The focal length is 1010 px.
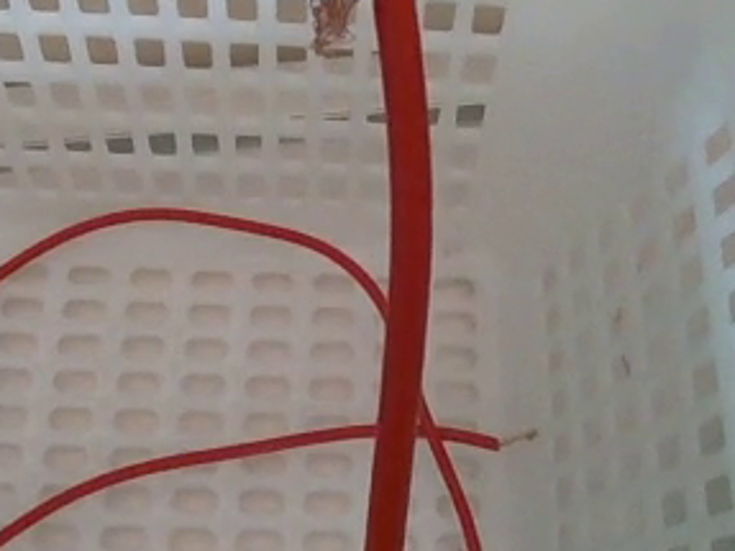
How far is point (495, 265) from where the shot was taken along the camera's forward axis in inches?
10.19

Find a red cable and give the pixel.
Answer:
[393,316]

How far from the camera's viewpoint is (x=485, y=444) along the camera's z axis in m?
0.237

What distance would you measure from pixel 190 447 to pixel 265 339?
32mm

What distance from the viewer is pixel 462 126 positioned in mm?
240

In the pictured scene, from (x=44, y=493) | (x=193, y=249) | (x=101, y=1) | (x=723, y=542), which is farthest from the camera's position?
(x=193, y=249)

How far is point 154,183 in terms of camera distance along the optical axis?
0.257m

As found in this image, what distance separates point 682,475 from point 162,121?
0.463 ft

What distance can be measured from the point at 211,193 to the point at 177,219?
0.43 inches

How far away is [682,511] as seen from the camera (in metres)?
0.184

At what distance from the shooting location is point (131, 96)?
233 mm

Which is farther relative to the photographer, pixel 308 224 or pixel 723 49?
pixel 308 224

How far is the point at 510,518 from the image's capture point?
0.776 feet

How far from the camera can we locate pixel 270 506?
23.8 cm

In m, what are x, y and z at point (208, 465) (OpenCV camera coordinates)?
(-0.038, 0.045, 0.241)

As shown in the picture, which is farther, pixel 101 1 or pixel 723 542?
pixel 101 1

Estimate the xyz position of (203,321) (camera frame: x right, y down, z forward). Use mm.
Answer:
(-41, 12, 254)

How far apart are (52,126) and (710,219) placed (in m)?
0.152
